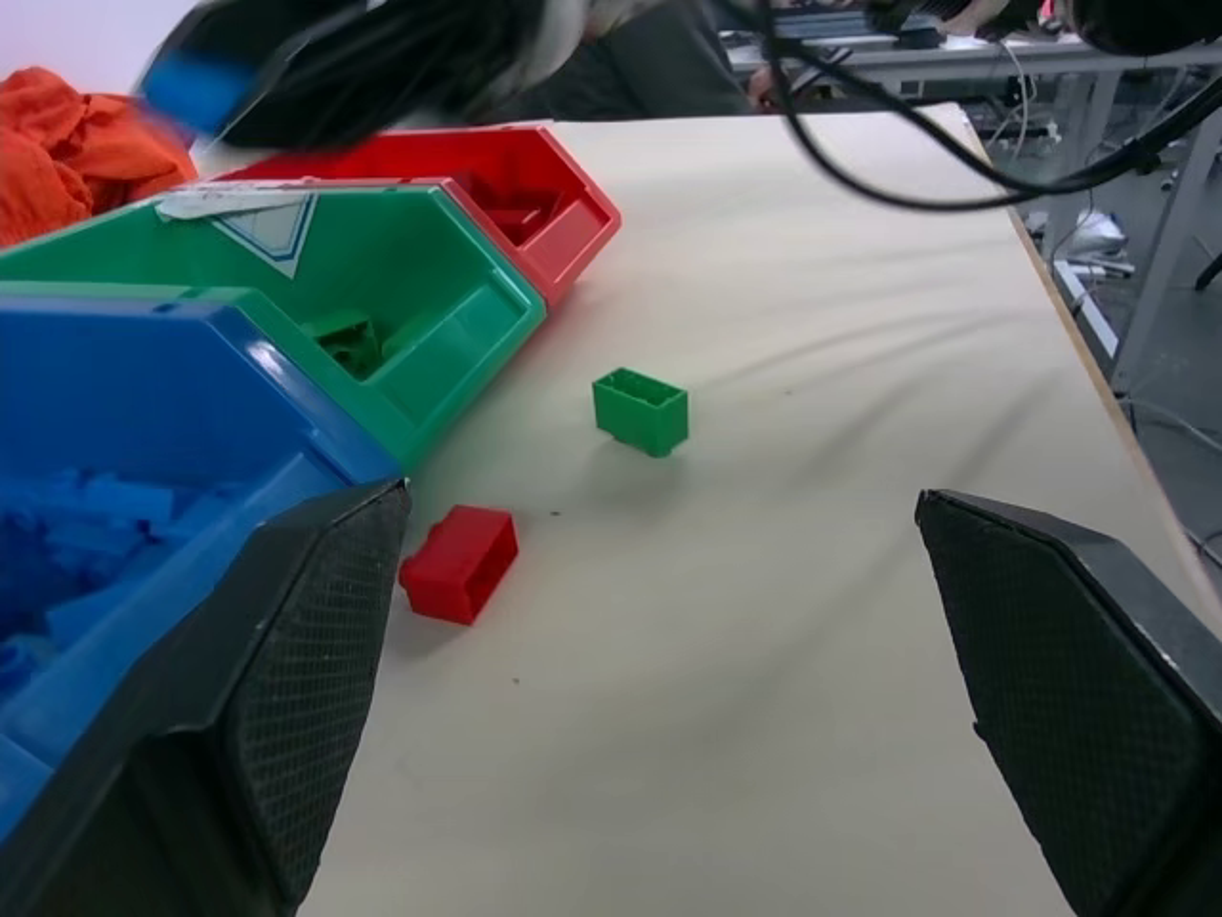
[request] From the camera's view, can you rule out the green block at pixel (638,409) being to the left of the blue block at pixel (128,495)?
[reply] yes
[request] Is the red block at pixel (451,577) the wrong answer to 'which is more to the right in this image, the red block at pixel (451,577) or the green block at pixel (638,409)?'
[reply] yes
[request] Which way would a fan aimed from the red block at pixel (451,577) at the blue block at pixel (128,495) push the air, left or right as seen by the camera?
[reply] left
